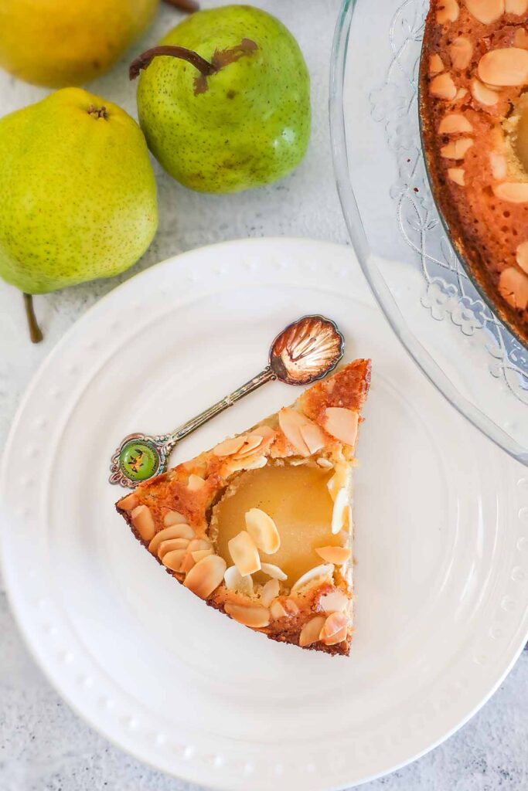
the silver spoon depth estimate (m): 0.464
distance camera to the pear and almond cake at 268,519 (m): 0.429
Distance (the pear stem at 174,54, the green pear at 226,100) (m): 0.028
the pear stem at 174,54 z-depth (m): 0.409
viewer distance to the green pear at 226,100 (m): 0.426
range the pear and almond cake at 268,519 to pixel 391,491 (m): 0.059
distance from camera to the toasted almond flake at 294,429 (m): 0.441
